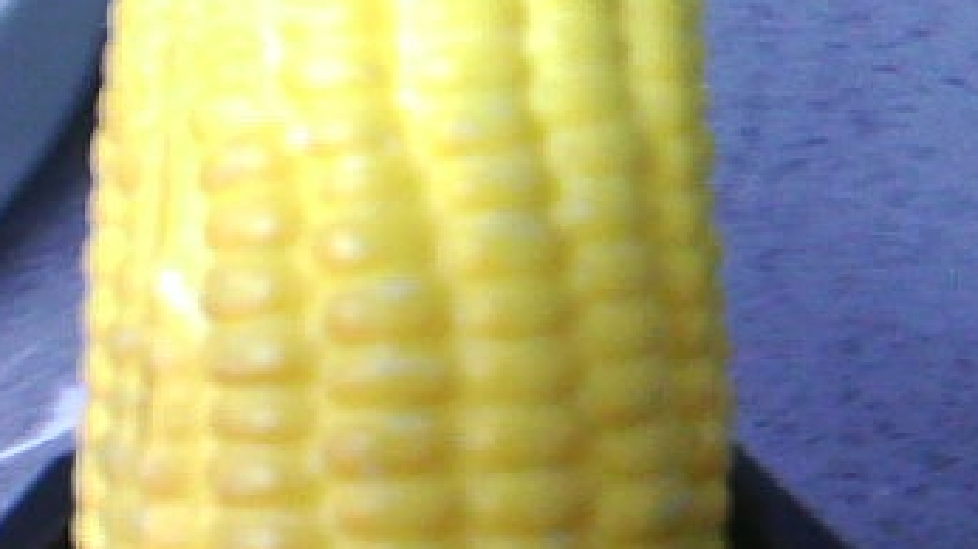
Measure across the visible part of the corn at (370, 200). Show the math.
True size ≈ 3.9 cm
Endpoints: (94, 200), (708, 200)
Apparent size = 708 - 94 = 614 px
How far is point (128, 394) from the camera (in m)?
0.08
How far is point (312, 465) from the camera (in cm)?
7.5
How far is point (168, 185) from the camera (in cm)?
8.1
